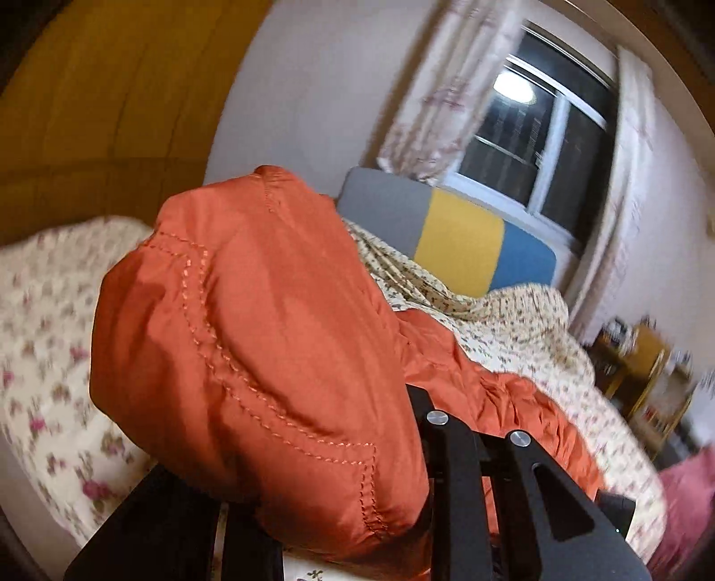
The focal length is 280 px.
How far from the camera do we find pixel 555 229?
1370mm

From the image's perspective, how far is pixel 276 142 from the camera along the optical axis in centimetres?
136.4

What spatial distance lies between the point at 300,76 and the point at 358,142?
0.58 m

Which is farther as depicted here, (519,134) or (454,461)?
(519,134)

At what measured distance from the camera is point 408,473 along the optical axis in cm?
6.3

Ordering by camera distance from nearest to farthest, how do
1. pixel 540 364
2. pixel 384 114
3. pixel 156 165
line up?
1. pixel 540 364
2. pixel 156 165
3. pixel 384 114

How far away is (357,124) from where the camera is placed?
127.9 centimetres

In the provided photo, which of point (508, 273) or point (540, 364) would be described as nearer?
point (540, 364)

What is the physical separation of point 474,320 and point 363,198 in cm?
71.3

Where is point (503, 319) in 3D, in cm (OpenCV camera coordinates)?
(67.9, 8.9, 115.7)

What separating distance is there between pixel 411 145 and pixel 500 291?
799 mm

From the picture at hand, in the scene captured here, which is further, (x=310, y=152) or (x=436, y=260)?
(x=310, y=152)

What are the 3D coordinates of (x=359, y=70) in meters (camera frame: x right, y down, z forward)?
(0.008, -1.287, 1.156)

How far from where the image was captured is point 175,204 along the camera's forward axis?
0.06m

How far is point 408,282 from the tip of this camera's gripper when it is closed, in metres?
1.01

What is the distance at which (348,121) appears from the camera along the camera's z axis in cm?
127.8

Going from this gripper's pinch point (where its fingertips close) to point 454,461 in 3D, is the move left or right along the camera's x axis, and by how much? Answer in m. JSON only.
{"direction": "right", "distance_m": 0.027}

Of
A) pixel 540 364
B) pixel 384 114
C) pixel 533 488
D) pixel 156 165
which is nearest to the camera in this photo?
pixel 533 488

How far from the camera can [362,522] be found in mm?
52

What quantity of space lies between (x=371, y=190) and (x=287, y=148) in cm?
65.0

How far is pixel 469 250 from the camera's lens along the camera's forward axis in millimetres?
1137

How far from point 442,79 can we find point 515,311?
1.20m

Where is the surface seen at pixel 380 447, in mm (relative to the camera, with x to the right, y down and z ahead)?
(6, 37, 62)

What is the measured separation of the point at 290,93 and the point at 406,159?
0.82 metres

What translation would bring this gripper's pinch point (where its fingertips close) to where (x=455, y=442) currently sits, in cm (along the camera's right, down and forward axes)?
(3.0, 0.8, -5.8)

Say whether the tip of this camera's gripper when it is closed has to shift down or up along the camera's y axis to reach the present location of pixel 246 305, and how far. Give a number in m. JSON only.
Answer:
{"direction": "up", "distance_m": 0.033}

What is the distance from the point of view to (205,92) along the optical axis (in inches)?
41.39
